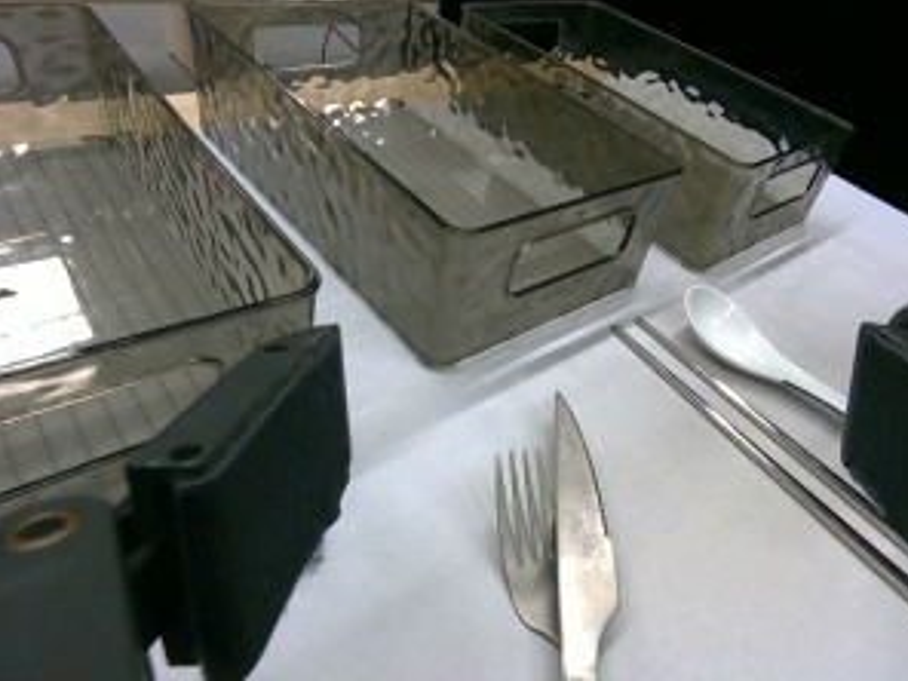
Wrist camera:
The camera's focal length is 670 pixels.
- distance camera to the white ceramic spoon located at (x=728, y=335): 350 millimetres
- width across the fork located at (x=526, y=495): 19 millimetres
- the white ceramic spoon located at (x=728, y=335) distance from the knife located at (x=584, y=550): 160 millimetres
